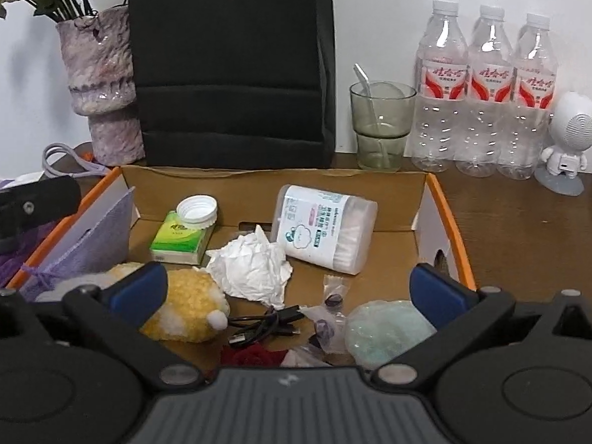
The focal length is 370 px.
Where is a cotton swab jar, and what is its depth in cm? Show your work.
Location: (323, 228)
Edge pixels: (274, 217), (370, 239)
Size in pixels = sqrt((370 - 274)**2 + (239 - 217)**2) = 98 px
Actual size ~ 8.6 cm
Distance = focal length * actual size / size in pixels = 370 * 8.6 / 98 = 32.5 cm
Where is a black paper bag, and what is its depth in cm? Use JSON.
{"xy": [234, 41], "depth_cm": 40.1}
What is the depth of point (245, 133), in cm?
45.0
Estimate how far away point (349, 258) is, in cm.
30.0
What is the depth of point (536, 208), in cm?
38.8
